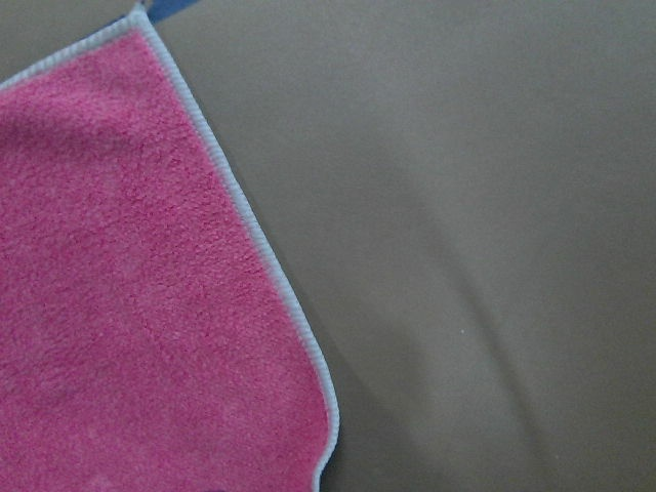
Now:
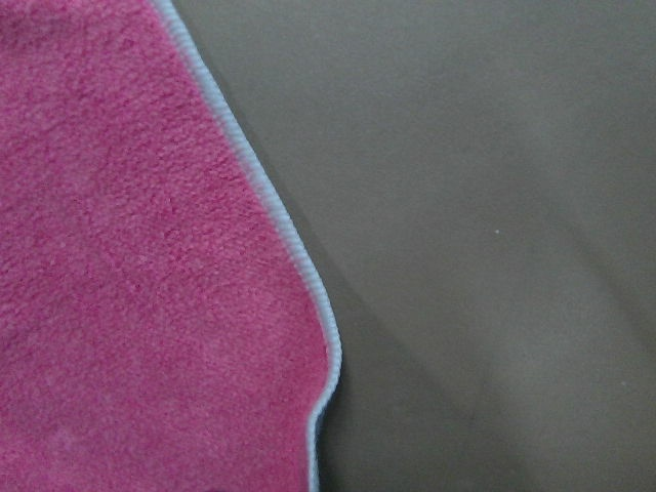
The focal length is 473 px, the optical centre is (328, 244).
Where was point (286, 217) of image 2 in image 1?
[297, 305]
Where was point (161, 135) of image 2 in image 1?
[198, 236]
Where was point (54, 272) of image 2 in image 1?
[102, 342]
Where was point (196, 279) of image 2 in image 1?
[220, 352]
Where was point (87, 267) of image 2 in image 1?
[130, 339]
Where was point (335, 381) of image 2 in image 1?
[334, 442]
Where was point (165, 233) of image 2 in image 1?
[197, 314]
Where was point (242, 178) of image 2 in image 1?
[262, 272]
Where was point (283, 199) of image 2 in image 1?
[295, 290]
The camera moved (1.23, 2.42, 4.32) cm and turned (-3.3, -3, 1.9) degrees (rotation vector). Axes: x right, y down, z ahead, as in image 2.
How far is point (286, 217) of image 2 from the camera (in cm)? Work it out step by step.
Same point in image 1: (297, 305)
Lens distortion: small
Without the rotation = (297, 305) rotated by (3.3, 3, -1.9) degrees = (323, 278)
Disparity in y = 278 − 217 = 61 px
Pixels from centre = 278 − 244 = 34 px
Depth = (focal length × move down − pixels from centre × move ahead) / disparity = (473 × 2.42 − 34 × 4.32) / 61 = (1144.66 − 146.88) / 61 = 997.78 / 61 = 16.4 cm
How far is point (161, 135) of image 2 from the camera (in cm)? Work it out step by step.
Same point in image 1: (198, 236)
Lens distortion: small
Without the rotation = (198, 236) rotated by (3.3, 3, -1.9) degrees = (223, 213)
Disparity in y = 213 − 135 = 78 px
Pixels from centre = 213 − 244 = -31 px
Depth = (focal length × move down − pixels from centre × move ahead) / disparity = (473 × 2.42 − (-31) × 4.32) / 78 = (1144.66 − (-133.92)) / 78 = 1278.58 / 78 = 16.4 cm
